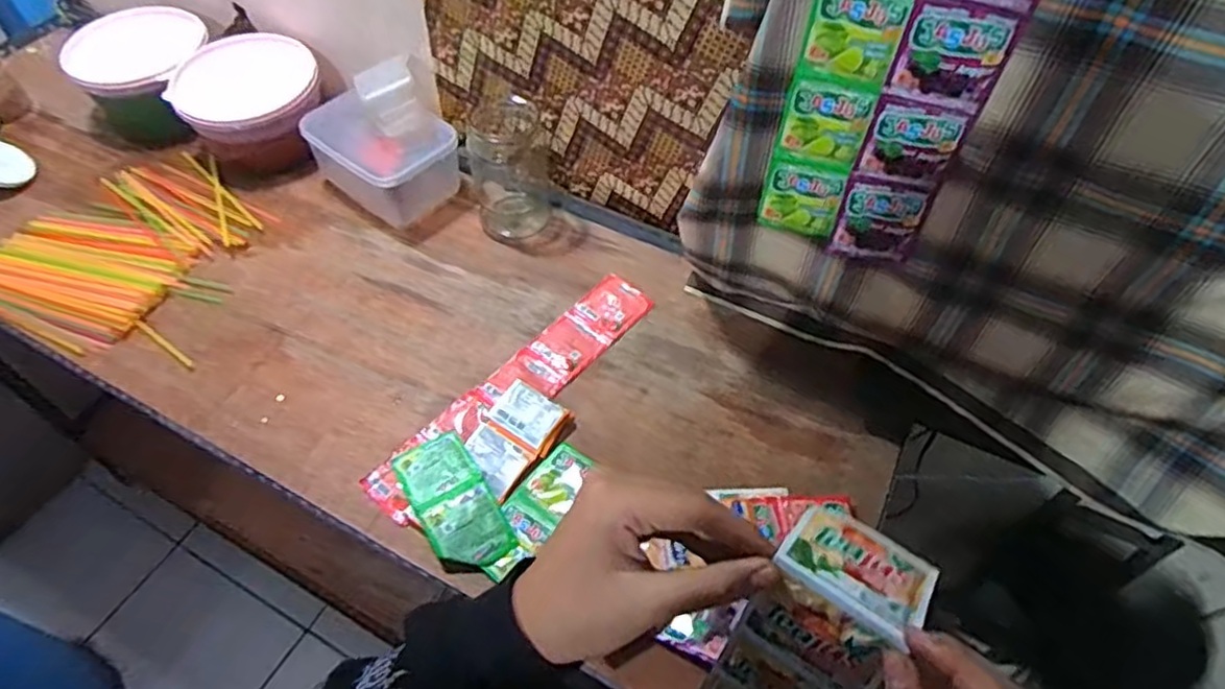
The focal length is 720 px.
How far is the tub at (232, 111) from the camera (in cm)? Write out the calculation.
Opposite edges: (162, 98), (321, 98)
Actual size ≈ 22.5 cm
Apparent size = 321 - 162 = 159 px
Distance = focal length × actual size / apparent size = 720 × 22.5 / 159 = 101.9 cm
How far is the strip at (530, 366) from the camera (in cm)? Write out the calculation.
Opposite edges: (380, 507), (632, 285)
Actual size ≈ 37.8 cm
Apparent size = √((632 - 380)² + (507 - 285)²) = 336 px
Distance = focal length × actual size / apparent size = 720 × 37.8 / 336 = 81.0 cm
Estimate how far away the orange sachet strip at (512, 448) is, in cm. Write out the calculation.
Opposite edges: (567, 409), (490, 488)
Actual size ≈ 11.7 cm
Apparent size = √((567 - 490)² + (488 - 409)²) = 110 px
Distance = focal length × actual size / apparent size = 720 × 11.7 / 110 = 76.6 cm
